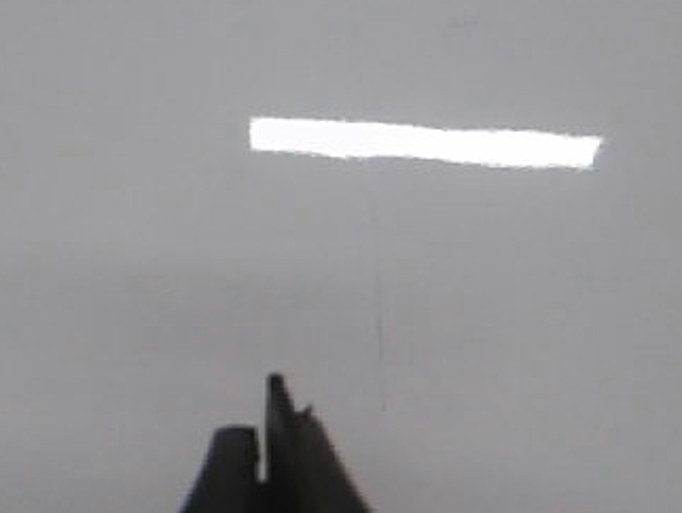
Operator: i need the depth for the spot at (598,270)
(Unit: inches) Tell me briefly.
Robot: Roughly 12.3 inches from the viewpoint.
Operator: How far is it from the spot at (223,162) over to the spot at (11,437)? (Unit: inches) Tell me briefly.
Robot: About 4.2 inches, straight-line.
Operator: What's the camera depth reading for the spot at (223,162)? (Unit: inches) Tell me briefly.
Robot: Approximately 12.2 inches.
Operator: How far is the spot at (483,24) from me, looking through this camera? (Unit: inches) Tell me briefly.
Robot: Around 12.2 inches.
